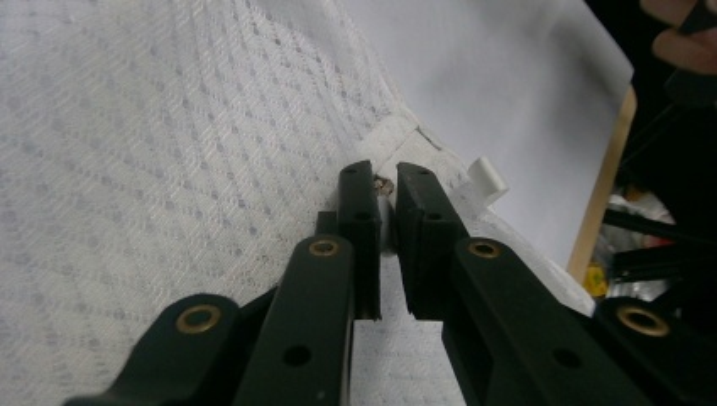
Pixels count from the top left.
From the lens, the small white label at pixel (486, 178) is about 124 millimetres away.
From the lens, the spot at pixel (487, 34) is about 186 millimetres away.
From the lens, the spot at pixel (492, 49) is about 183 millimetres away.
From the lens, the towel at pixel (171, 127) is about 95 millimetres away.
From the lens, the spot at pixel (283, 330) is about 56 millimetres away.
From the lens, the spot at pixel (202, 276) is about 89 millimetres away.
